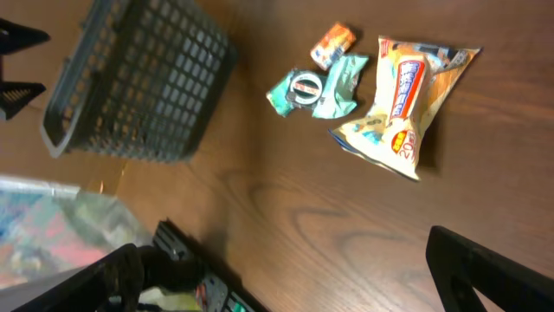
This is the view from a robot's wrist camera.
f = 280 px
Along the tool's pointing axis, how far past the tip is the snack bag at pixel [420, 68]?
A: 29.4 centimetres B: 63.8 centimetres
A
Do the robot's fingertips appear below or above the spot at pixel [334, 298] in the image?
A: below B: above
B
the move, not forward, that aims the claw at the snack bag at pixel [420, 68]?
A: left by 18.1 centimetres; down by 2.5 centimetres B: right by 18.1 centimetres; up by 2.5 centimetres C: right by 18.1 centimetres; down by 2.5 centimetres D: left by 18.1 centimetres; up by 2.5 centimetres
B
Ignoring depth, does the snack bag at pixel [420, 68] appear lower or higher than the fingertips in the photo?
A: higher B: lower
A
